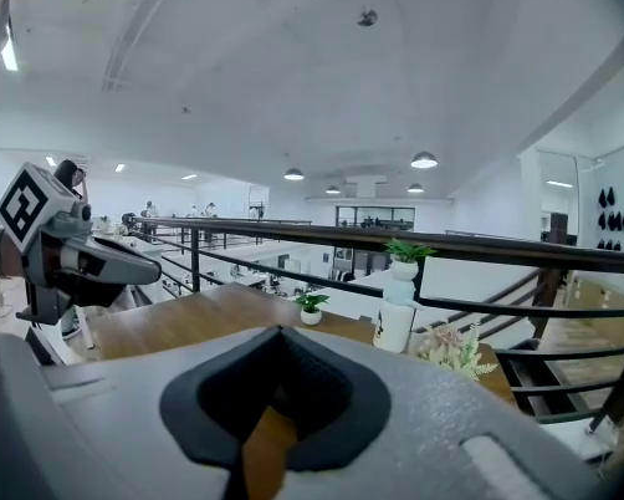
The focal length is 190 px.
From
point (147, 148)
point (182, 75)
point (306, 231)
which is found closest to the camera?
point (306, 231)

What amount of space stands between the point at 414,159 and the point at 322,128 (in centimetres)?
194.6

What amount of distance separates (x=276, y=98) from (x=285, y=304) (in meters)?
3.523

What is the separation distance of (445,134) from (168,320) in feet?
15.845

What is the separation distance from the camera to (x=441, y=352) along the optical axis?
1.108ft

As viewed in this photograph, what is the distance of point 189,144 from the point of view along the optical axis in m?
2.957

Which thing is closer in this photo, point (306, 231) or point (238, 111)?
point (306, 231)

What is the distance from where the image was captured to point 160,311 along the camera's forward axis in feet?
1.545

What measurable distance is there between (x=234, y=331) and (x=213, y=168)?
4.325 meters

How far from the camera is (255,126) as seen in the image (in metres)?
3.403

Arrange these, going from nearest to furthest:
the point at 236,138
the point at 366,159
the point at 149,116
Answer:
the point at 149,116 < the point at 236,138 < the point at 366,159

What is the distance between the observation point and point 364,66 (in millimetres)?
1956

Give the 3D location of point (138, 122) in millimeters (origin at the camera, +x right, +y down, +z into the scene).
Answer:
(-2979, -2229, 1999)

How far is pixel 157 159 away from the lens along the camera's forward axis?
2.724 meters

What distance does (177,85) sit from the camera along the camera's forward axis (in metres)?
1.940

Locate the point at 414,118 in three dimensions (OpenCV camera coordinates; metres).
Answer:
(1.994, -2.362, 2.872)

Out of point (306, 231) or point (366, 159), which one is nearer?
point (306, 231)

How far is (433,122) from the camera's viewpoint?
112.36 inches

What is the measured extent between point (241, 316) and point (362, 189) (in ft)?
18.412

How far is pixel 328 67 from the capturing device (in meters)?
2.035

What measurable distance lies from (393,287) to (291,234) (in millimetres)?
481

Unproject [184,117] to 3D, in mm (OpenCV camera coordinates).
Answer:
(-2299, -2461, 2488)

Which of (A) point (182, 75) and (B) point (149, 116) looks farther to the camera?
(B) point (149, 116)
